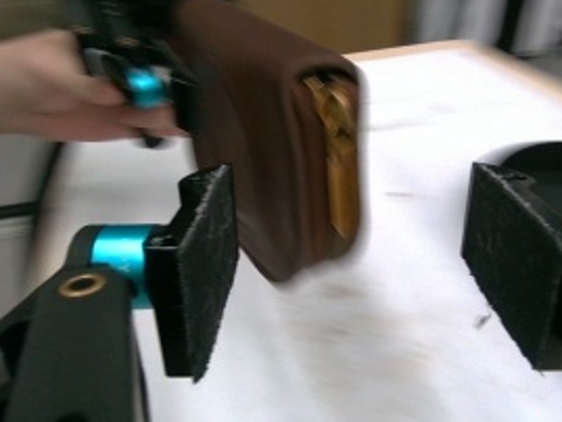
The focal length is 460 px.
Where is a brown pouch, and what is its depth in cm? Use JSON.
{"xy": [268, 113], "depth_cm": 12.0}
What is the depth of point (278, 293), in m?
0.284
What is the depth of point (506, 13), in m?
1.279
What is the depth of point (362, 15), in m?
1.886
